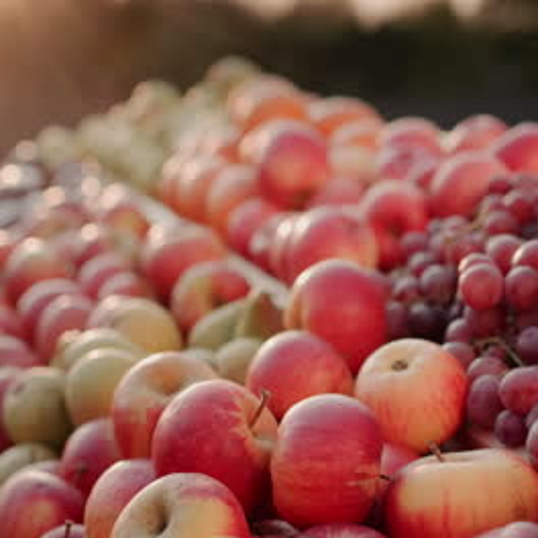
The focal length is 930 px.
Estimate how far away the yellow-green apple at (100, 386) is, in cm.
187.9
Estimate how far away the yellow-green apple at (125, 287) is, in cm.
256.2
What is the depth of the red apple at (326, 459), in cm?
128.8
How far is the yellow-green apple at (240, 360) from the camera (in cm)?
187.5
